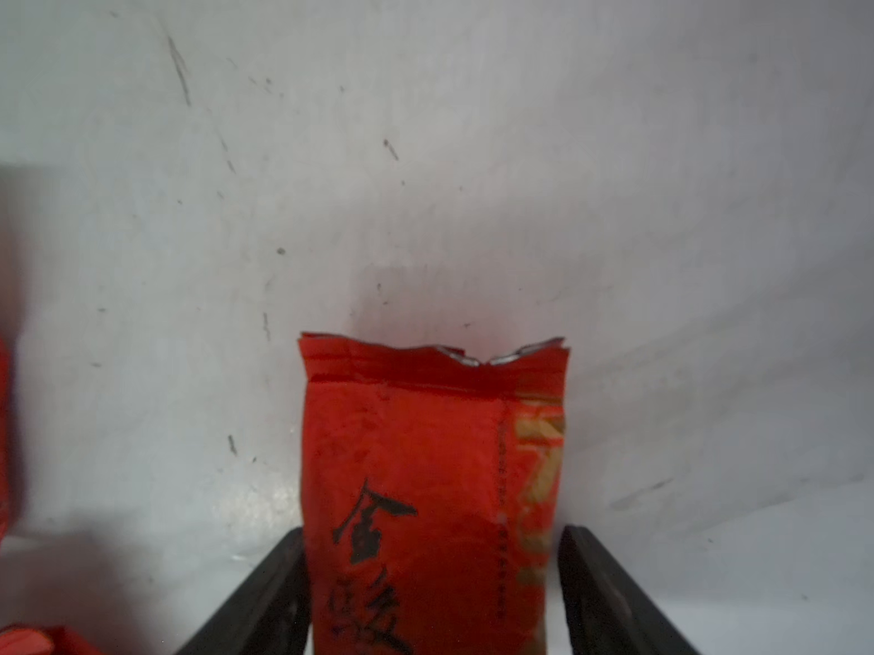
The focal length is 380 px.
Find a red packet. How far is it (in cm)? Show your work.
Location: (451, 500)
Edge pixels: (302, 501), (555, 501)
Apparent size = 555 - 302 = 253 px
True size ≈ 5.1 cm
Depth = focal length × true size / apparent size = 380 × 5.1 / 253 = 7.7 cm
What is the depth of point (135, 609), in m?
0.11
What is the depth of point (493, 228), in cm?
8.9
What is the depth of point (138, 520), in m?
0.10
